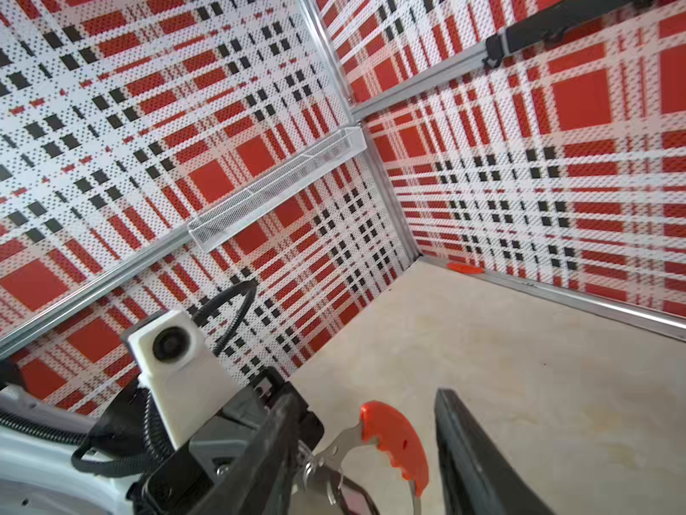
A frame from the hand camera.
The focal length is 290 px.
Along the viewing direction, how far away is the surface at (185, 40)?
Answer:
approximately 62.4 cm
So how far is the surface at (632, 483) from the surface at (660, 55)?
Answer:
approximately 46.4 cm
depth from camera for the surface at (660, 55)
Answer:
approximately 29.3 cm
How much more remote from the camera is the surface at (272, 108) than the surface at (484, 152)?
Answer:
approximately 16.1 cm
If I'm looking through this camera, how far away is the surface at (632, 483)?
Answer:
approximately 31.6 cm
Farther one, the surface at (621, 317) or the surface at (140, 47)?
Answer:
the surface at (140, 47)
